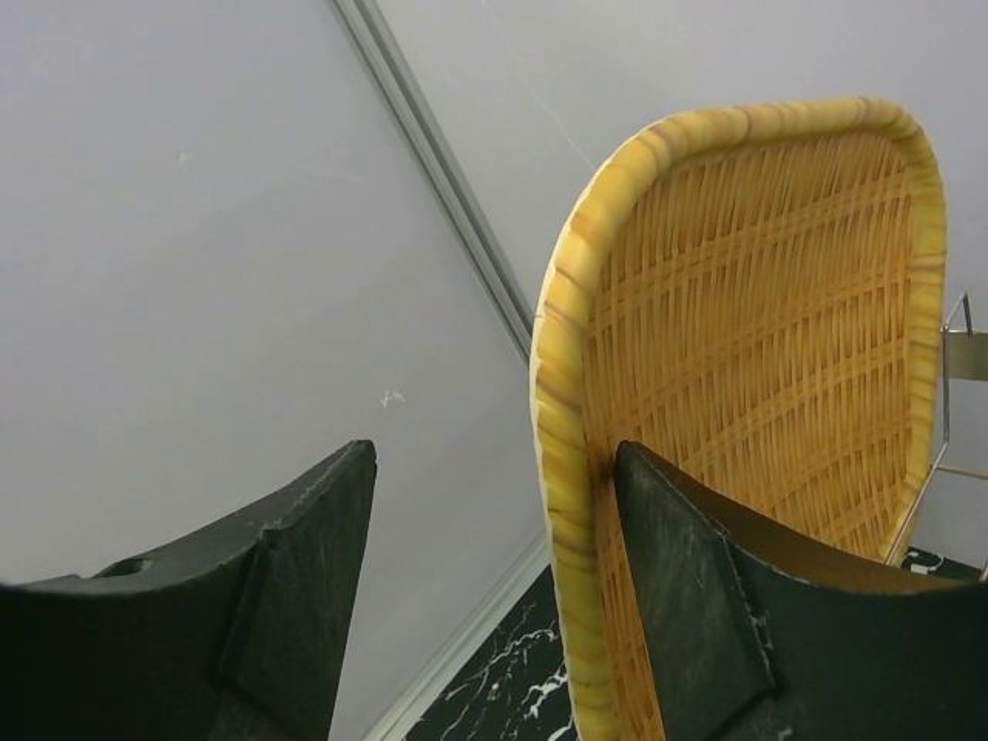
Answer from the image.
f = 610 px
Operator: you're the gripper. is the upright woven plate at [741, 355] less than 40 millimetres from your fingertips?
Robot: No.
